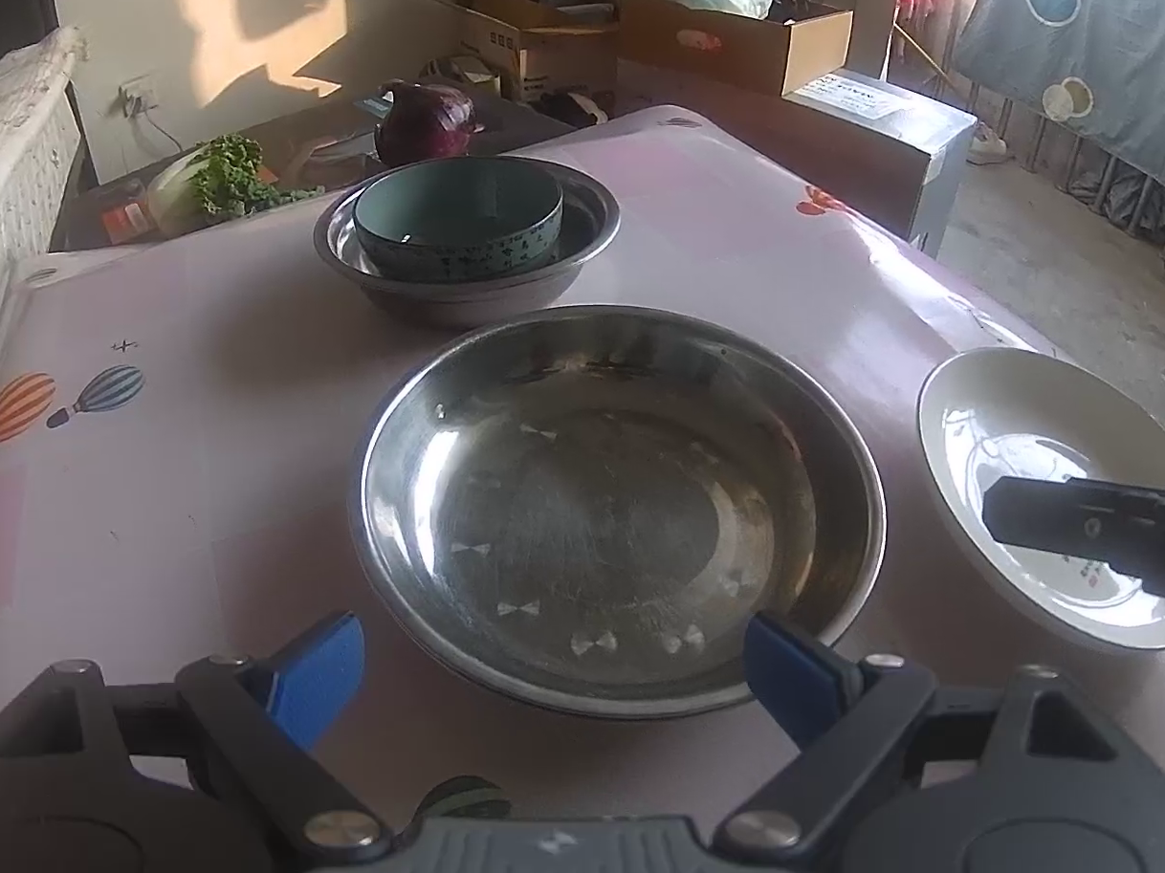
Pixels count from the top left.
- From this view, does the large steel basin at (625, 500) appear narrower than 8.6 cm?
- nope
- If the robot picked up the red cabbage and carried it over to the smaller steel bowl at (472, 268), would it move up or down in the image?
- down
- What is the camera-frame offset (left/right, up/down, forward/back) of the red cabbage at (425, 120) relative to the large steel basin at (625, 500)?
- 14.9 cm left, 33.0 cm up and 31.0 cm forward
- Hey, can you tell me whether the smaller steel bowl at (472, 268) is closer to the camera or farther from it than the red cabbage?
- closer
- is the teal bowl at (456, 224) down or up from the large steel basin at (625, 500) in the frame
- up
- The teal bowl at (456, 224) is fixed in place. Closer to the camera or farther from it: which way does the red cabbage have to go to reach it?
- closer
